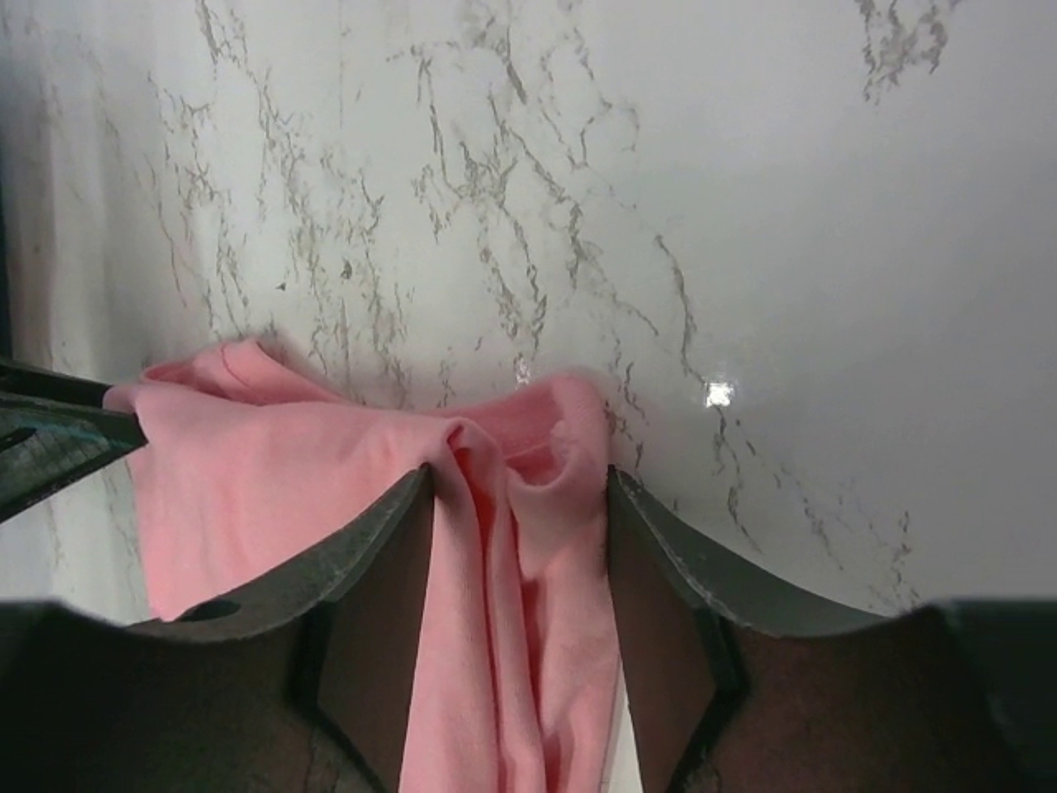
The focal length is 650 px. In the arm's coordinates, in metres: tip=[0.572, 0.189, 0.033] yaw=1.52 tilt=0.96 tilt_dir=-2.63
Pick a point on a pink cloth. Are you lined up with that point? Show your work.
Pink cloth: pixel (258, 463)
Spot straight below the gripper: (517, 488)
Error right in the image ≈ -0.095 m
Error up in the image ≈ -0.004 m
Image right, in the arm's axes = (cos(yaw), sin(yaw)) = (cos(1.52), sin(1.52)) = (0.051, 0.999)
Image up, in the arm's axes = (-sin(yaw), cos(yaw)) = (-0.999, 0.051)
Move = error right · image right + error up · image up = -0.095 · (0.051, 0.999) + (-0.004) · (-0.999, 0.051) = (-0.001, -0.095) m
Goal = tip + move = (0.572, 0.189) + (-0.001, -0.095) = (0.571, 0.094) m
Distance to move = √((-0.001)² + (-0.095)²) = 0.095 m
Lined up (within 0.02 m)? 0.095 ≥ 0.02, so no
